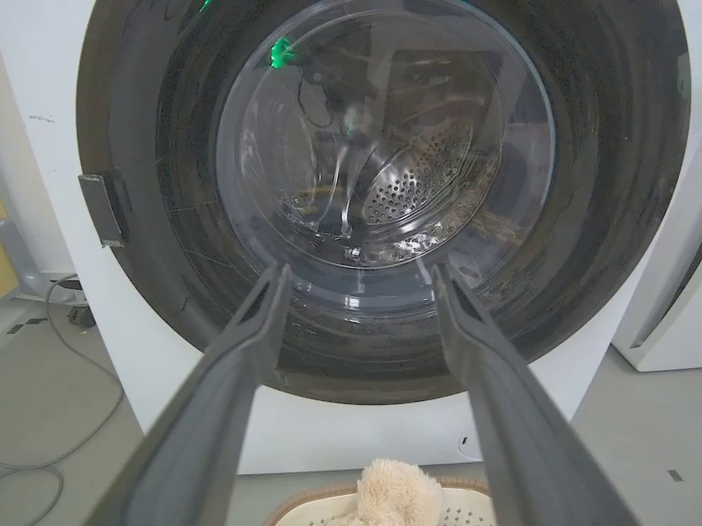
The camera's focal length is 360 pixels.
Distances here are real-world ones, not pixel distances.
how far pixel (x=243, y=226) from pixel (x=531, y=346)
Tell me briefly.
Best guess: 322 millimetres.
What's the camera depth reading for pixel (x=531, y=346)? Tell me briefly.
Roughly 367 millimetres.
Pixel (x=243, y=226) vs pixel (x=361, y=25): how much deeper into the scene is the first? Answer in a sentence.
The gap is 76 millimetres.
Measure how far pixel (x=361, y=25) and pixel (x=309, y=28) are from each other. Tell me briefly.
Roughly 41 millimetres in a straight line.
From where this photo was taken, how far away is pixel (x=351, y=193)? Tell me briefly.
Looks like 367 millimetres.
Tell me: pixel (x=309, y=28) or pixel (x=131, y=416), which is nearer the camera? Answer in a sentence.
It's pixel (x=309, y=28).
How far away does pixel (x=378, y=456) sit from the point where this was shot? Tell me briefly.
526 millimetres or so.
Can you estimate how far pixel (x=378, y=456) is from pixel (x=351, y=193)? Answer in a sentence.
They're about 394 millimetres apart.
